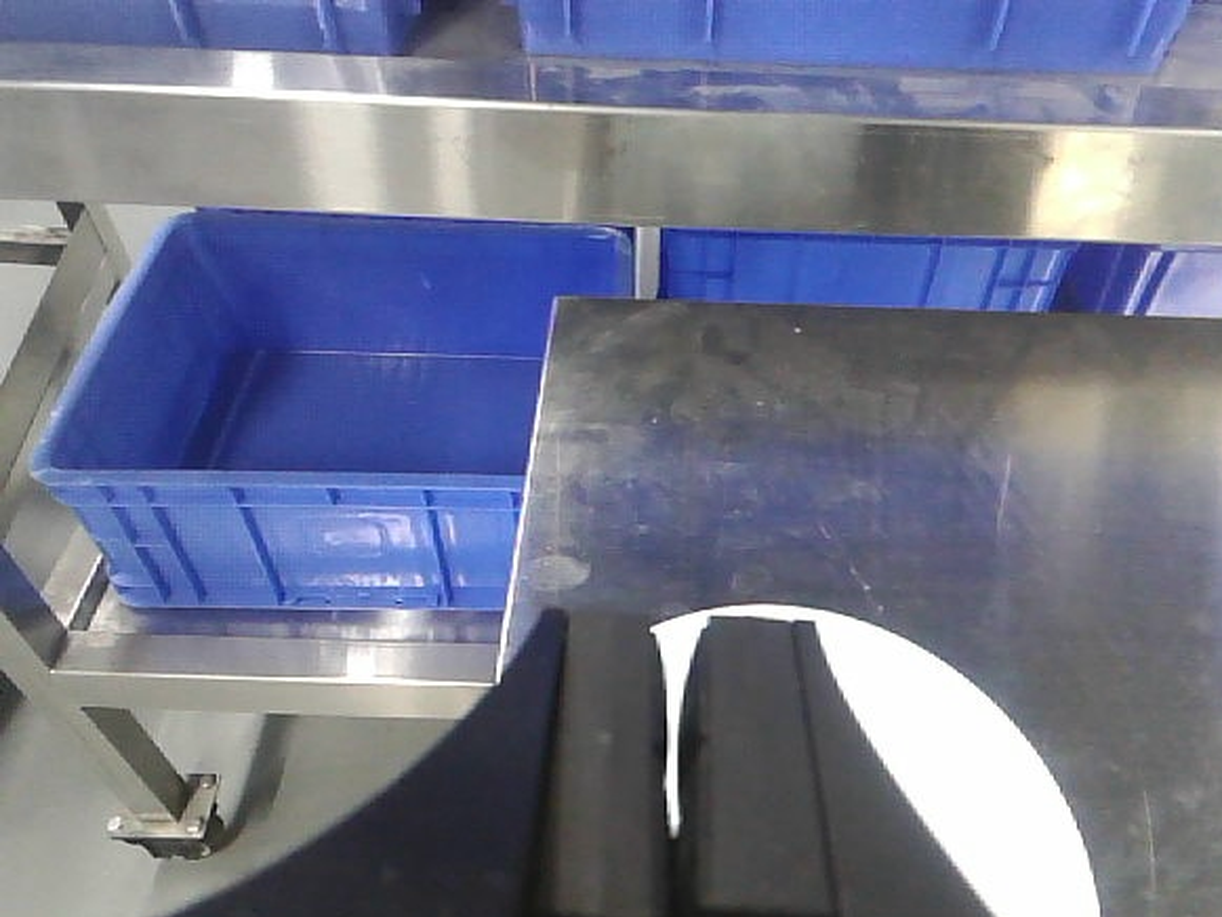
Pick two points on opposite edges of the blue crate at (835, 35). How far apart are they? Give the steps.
Actual size: about 31.0 cm
Endpoints: (524, 35), (1174, 35)
Size in the image = 1174 - 524 = 650 px
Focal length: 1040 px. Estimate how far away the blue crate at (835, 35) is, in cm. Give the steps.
Depth = focal length * actual size / size in the image = 1040 * 31.0 / 650 = 49.6 cm
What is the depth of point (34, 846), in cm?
115.8
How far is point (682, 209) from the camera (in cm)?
48.7
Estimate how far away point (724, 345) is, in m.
0.51
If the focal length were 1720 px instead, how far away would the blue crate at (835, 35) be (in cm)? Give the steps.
Depth = focal length * actual size / size in the image = 1720 * 31.0 / 650 = 82.0 cm
